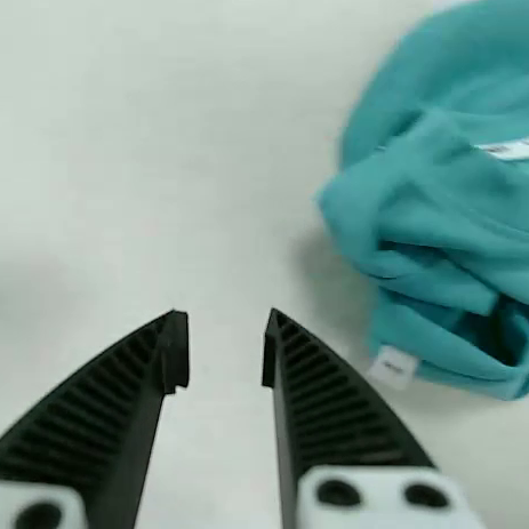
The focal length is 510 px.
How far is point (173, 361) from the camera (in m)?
0.122
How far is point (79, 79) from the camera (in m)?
0.247
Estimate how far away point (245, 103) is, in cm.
24.0
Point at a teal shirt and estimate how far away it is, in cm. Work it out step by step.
Position in the image: (465, 243)
Edge pixels: (449, 9), (449, 383)
Size in pixels = 383 - 9 = 374 px
True size ≈ 16.7 cm
Depth = focal length × true size / size in pixels = 510 × 16.7 / 374 = 22.8 cm
